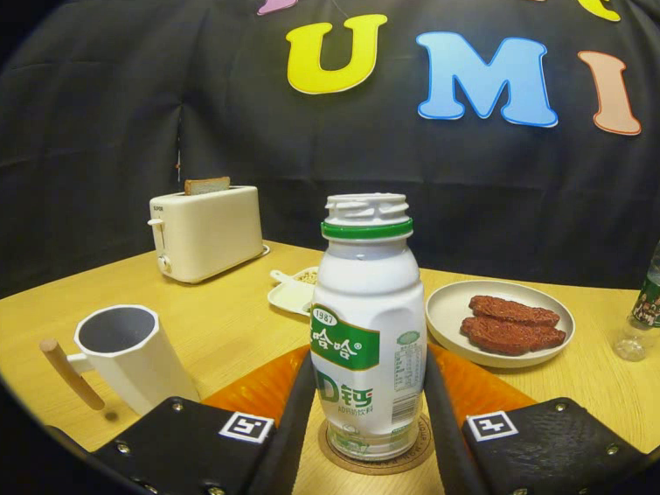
distance camera the pale plate @ <449, 317> It's 34.7 cm away.
From the camera's point of view, is the cream toaster @ <206, 232> more than 120 cm away? (Y/N) N
Which would the camera see as farther away: the wooden table @ <226, 320> or the orange mat @ <260, 388>? The wooden table, it's more distant.
